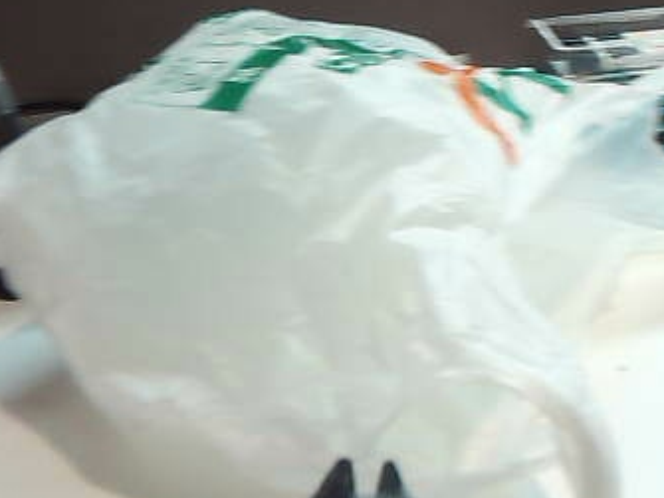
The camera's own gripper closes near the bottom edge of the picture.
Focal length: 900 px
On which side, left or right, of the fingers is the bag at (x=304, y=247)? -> Left, as far as I can tell.
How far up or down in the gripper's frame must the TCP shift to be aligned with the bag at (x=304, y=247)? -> You'd move 13.7 cm down.
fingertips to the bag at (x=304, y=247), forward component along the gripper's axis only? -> Approx. 23.1 cm.
